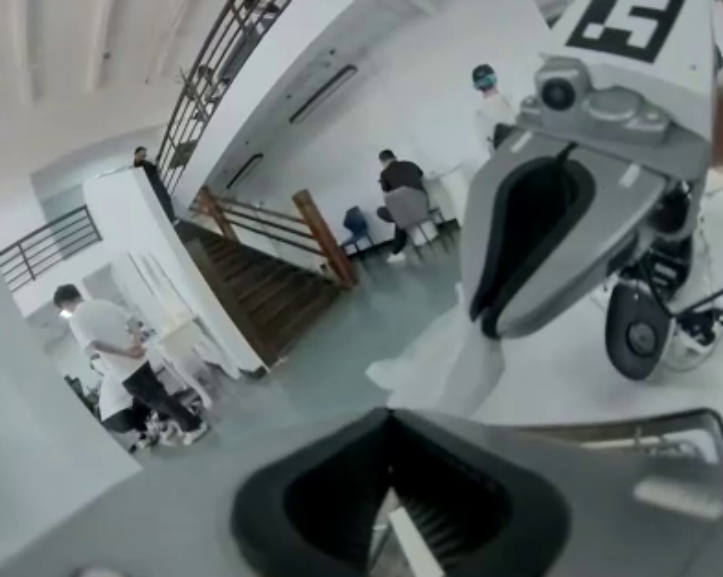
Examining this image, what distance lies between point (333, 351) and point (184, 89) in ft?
14.024

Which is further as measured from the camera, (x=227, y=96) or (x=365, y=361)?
(x=227, y=96)

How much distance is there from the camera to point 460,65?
8.321ft

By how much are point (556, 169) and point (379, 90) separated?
12.740 feet

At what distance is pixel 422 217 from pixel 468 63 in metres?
1.940

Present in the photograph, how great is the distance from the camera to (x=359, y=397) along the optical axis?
1.511m

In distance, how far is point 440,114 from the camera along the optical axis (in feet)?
9.687

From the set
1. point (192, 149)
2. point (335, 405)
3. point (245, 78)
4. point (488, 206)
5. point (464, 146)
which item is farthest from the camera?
point (192, 149)

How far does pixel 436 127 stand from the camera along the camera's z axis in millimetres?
3055

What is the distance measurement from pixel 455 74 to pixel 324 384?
3.496 metres

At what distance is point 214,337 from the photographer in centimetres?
223.2

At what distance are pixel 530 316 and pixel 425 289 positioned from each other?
233.0cm

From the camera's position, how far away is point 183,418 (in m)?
1.812

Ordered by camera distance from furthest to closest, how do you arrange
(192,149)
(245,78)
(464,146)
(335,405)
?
(192,149)
(464,146)
(245,78)
(335,405)

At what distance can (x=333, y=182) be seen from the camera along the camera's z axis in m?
4.123

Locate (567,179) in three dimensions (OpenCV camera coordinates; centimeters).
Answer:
(10.8, -5.8, 11.9)

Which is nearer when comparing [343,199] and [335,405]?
[335,405]

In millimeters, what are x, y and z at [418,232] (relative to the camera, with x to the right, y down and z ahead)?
(735, -727, 3495)

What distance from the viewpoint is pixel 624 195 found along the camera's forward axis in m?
0.088

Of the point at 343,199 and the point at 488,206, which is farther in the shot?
the point at 343,199

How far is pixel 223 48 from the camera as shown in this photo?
2.703m

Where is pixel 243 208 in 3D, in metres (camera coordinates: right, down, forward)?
(-1.819, -1.216, 4.036)

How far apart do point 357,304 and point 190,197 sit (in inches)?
135.07
